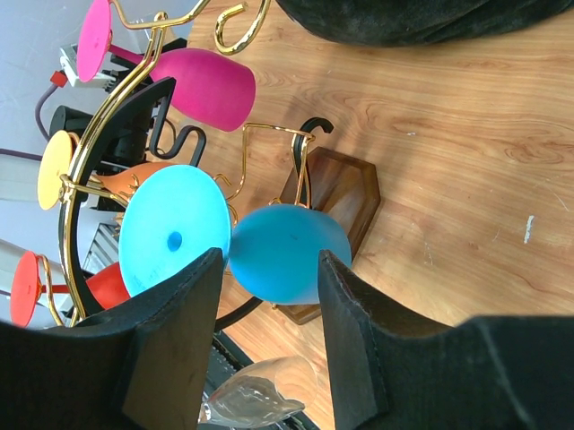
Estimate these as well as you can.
* **the spot at pixel x=269, y=258/the spot at pixel x=341, y=21 farther from lens:** the spot at pixel x=341, y=21
* **which farther the spot at pixel x=458, y=61 vs the spot at pixel x=372, y=350:** the spot at pixel x=458, y=61
* **measured depth of the spot at pixel x=441, y=124:** 38 cm
* **camera-to-spot at pixel x=389, y=229 distance:** 39 cm
* **the spot at pixel x=358, y=170 depth (from camera):** 41 cm
* **the spot at pixel x=389, y=229–the spot at pixel x=372, y=350 distance:** 35 cm
